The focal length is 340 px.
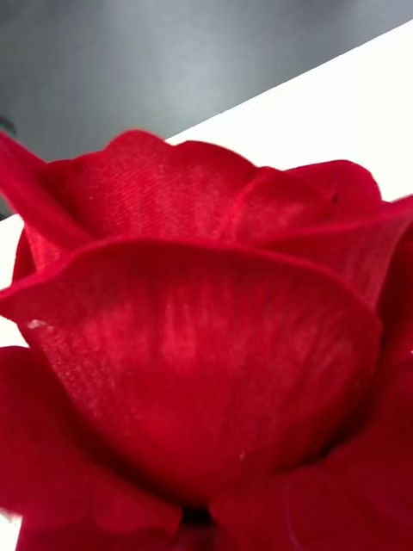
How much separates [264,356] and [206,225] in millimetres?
28

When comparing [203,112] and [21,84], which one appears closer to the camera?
[203,112]

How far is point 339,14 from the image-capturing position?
1.17m

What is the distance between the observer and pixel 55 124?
1.47 metres

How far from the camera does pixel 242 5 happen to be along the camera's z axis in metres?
1.28

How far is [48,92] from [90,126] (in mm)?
313

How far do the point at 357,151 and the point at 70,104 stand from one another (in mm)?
1482

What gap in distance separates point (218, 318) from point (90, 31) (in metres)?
1.86

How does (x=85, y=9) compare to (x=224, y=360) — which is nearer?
(x=224, y=360)

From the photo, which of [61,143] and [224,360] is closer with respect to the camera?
[224,360]

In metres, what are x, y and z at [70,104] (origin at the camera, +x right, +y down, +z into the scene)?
(-0.583, -0.748, 1.461)

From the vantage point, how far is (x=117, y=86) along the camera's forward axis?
4.601 ft

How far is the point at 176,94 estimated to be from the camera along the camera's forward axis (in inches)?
51.85

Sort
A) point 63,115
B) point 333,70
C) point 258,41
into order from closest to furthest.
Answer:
point 333,70
point 258,41
point 63,115

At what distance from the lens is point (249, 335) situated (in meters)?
0.06

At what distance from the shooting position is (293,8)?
121.8 cm

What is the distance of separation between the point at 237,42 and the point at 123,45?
50.5cm

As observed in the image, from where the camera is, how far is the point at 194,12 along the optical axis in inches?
52.70

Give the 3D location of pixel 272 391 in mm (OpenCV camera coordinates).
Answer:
(13, 23, 66)

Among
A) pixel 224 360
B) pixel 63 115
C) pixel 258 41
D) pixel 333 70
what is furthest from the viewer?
pixel 63 115

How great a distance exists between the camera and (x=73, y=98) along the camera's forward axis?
1461mm

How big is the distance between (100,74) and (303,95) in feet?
4.51

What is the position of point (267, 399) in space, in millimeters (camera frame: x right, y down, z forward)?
(12, 24, 66)
